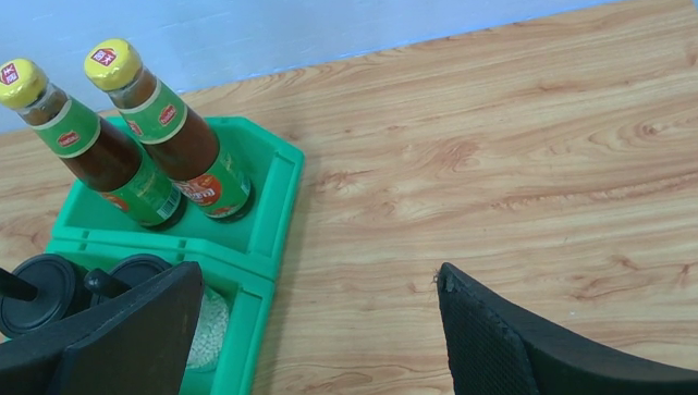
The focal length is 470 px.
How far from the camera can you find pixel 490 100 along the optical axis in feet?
1.468

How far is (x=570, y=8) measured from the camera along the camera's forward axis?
47.7 centimetres

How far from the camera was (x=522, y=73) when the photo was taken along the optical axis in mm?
454

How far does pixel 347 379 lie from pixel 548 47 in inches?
14.22

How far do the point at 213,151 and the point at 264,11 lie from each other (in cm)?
16.7

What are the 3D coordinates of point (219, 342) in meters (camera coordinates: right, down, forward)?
(-0.100, 0.112, 0.354)

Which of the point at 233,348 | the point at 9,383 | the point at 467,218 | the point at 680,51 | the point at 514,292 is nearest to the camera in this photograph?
the point at 9,383

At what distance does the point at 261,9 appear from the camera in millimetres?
444

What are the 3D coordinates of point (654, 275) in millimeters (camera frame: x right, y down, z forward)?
(226, 58, 350)

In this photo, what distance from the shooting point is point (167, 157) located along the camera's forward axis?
341 mm

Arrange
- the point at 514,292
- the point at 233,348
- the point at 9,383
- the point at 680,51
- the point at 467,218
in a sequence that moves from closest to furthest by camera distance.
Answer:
the point at 9,383, the point at 233,348, the point at 514,292, the point at 467,218, the point at 680,51

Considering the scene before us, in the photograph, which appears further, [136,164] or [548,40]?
[548,40]

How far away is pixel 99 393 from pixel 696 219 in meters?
0.418

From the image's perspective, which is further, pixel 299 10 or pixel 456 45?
pixel 456 45

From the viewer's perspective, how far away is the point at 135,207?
39.8cm

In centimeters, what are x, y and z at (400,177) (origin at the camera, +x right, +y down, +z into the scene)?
(4.6, -1.7, 42.7)

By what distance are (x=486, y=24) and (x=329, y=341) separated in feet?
1.145

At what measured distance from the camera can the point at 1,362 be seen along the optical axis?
0.069 m

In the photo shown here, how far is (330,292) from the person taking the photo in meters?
0.389

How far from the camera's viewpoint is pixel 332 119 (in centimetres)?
47.2

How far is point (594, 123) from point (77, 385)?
0.438 meters

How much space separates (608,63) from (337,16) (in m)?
0.257

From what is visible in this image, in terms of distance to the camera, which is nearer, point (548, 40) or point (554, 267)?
point (554, 267)
